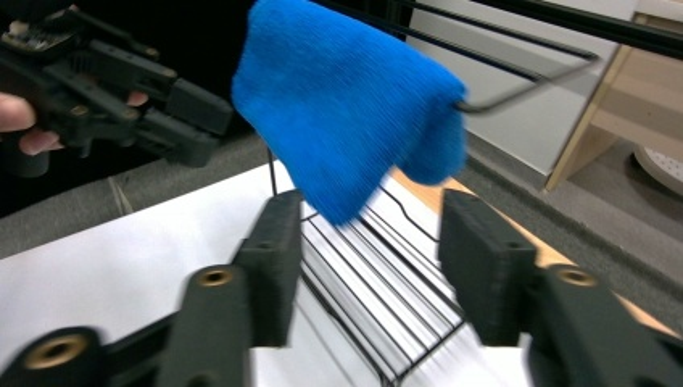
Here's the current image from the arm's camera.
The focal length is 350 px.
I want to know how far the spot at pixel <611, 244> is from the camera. 48.0 in
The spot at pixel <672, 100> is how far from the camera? 39.9 in
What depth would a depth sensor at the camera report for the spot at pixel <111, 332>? 13.3 in
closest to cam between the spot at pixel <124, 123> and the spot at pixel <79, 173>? the spot at pixel <124, 123>
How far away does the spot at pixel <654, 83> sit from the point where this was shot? 40.4 in
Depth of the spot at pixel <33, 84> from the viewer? 7.2 in
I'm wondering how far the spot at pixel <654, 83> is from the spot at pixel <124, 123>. 53.9 in
